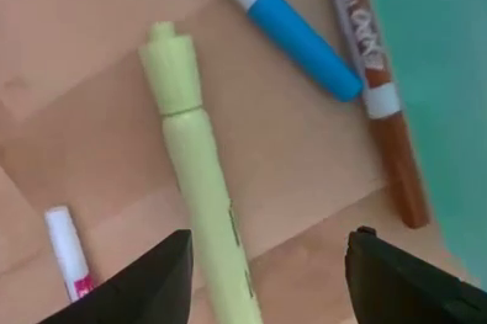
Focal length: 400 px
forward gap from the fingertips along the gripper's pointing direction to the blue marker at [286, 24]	0.045 m
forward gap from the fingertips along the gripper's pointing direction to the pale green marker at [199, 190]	0.033 m
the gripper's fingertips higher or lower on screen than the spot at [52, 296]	higher
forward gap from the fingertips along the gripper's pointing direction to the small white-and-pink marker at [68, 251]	0.035 m
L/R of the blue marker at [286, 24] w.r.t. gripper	right
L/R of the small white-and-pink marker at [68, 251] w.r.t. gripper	left
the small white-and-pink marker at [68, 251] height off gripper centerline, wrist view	down by 0.022 m
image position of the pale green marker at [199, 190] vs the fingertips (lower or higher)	higher
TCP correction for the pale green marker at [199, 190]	left by 0.019 m; up by 0.004 m
